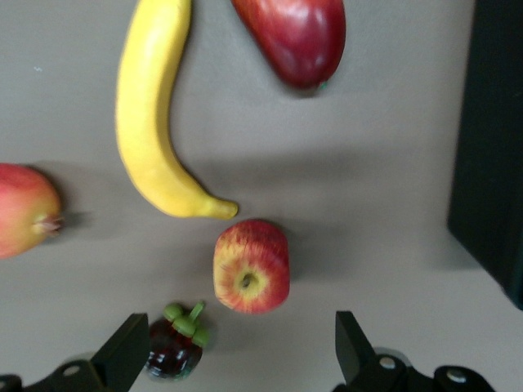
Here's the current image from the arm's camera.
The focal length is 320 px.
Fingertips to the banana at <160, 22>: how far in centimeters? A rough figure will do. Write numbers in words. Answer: Twenty centimetres
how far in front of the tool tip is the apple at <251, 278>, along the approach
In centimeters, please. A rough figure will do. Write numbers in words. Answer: Eight centimetres
